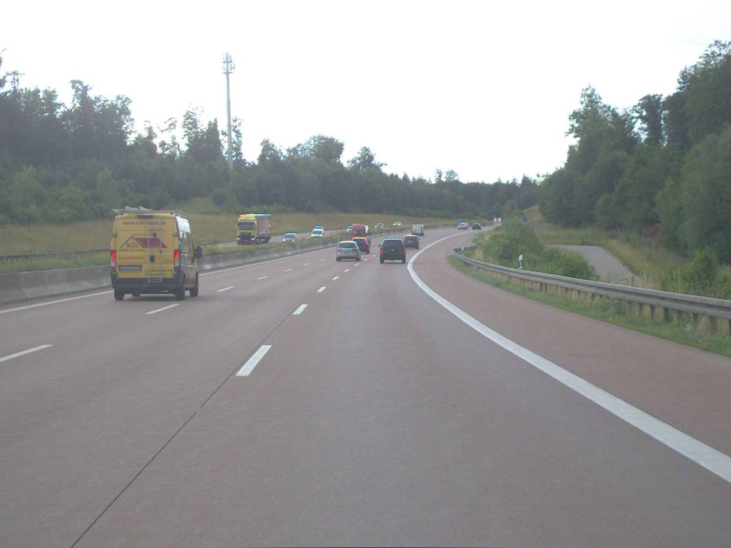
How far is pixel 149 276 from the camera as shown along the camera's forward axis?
141 ft

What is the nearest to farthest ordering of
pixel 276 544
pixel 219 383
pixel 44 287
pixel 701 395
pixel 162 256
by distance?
1. pixel 276 544
2. pixel 701 395
3. pixel 219 383
4. pixel 162 256
5. pixel 44 287

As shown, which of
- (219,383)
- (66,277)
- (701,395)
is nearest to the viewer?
(701,395)

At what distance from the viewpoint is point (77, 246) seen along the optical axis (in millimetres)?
57812

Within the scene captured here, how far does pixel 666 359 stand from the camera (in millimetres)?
22054

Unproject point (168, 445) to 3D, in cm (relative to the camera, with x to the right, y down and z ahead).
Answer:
(-154, 133, 1227)

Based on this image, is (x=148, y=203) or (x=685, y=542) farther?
(x=148, y=203)

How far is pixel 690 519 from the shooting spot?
896cm

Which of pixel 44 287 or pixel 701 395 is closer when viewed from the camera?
pixel 701 395

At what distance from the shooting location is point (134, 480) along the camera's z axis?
10408 mm

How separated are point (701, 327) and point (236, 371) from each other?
1129 centimetres

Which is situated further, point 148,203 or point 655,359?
point 148,203

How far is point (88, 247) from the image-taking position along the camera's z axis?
6311 cm

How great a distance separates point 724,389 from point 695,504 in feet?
26.1

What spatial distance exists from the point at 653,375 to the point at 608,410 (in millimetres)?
4356

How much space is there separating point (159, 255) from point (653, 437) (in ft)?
102

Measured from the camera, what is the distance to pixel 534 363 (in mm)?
21238

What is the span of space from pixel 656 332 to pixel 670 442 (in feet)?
54.7

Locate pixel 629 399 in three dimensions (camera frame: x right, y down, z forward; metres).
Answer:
(2.72, 1.29, 16.11)

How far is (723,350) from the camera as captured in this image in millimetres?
23811

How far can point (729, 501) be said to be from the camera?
31.7ft

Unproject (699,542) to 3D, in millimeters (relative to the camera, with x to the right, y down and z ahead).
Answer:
(1761, 1408, 8275)

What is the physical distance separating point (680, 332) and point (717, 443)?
600 inches
